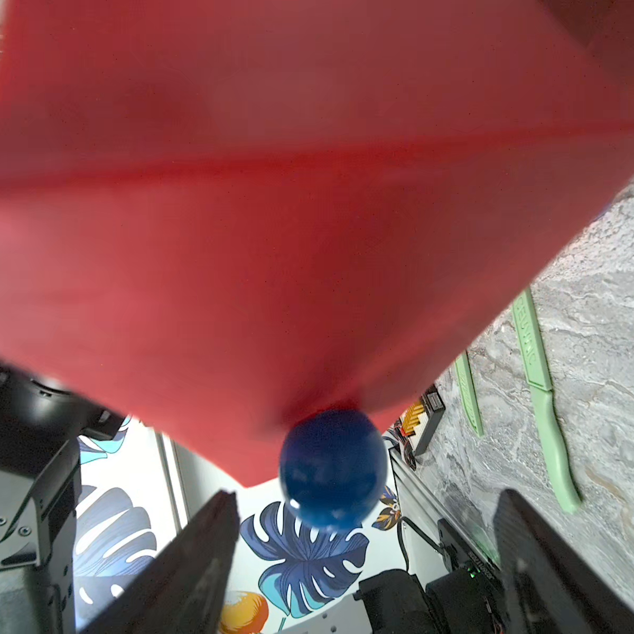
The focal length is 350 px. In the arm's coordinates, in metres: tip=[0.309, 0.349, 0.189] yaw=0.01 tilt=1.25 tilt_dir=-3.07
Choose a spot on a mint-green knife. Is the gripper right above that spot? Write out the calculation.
Mint-green knife: at (525, 318)
Where the gripper would land: (369, 512)
Gap right in the image ~ -0.132 m (measured parallel to the ground, though from here the point appears right of the landing spot)
Gap up in the image ~ -0.050 m (measured parallel to the ground, though from here the point appears above the landing spot)
Image right, in the arm's axes = (cos(yaw), sin(yaw)) = (cos(0.01), sin(0.01)) = (1.000, 0.010)
Image up, in the arm's axes = (-sin(yaw), cos(yaw)) = (-0.010, 1.000)
Move = gap right * image right + gap up * image up = -0.132 * (1.000, 0.010) + (-0.050) * (-0.010, 1.000) = (-0.132, -0.051) m
Target = tip + move = (0.309, 0.349) + (-0.132, -0.051) = (0.177, 0.298) m
Distance to move = sqrt((-0.132)**2 + (-0.051)**2) = 0.142 m
Lined up (within 0.02 m)? 0.142 >= 0.02, so no
